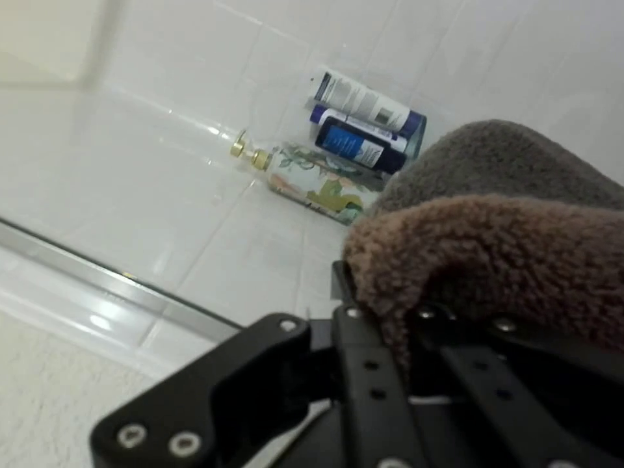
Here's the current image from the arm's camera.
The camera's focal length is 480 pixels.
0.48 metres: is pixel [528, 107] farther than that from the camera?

Yes

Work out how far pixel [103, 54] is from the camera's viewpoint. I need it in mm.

Somewhere near 946 millimetres.

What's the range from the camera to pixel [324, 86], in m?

Close to 0.895 metres.

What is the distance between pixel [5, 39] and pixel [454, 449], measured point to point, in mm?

It comes to 1136 millimetres.

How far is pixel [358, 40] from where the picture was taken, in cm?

88.9 centimetres or so.

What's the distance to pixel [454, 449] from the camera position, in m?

Roughly 0.085 metres.

